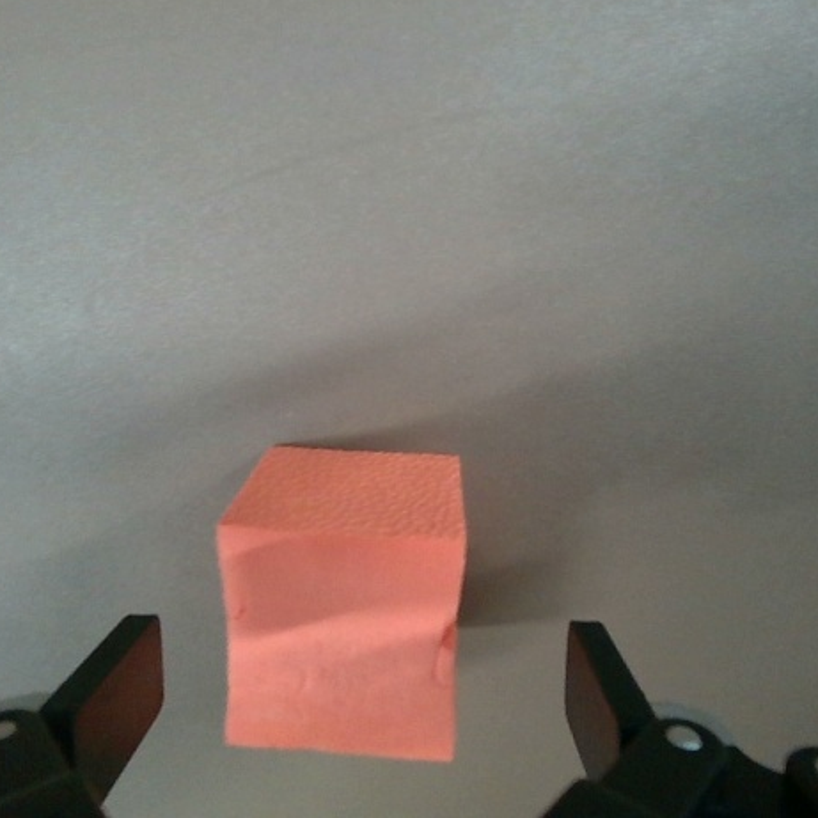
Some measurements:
Before I go further, how long is the orange block at (341, 543)? [centimetres] Return JSON.
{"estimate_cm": 7.9}
The orange block at (341, 543) width? [centimetres] Return JSON.
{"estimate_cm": 5.5}
